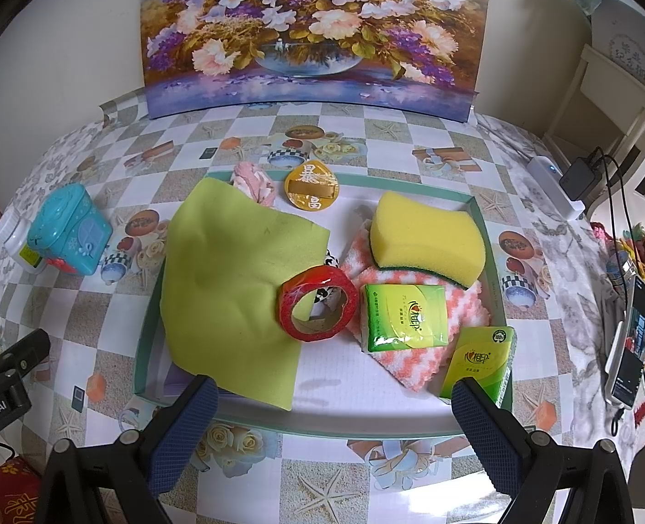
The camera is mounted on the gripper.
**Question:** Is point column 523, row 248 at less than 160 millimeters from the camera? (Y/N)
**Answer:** N.

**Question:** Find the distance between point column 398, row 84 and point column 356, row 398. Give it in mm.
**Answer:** 451 millimeters.

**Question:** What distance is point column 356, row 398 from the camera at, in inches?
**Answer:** 7.4 inches.

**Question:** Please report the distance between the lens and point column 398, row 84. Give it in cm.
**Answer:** 38.3 centimeters.

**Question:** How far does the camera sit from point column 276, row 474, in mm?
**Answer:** 159 millimeters.

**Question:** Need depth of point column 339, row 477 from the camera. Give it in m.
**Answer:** 0.158 meters.

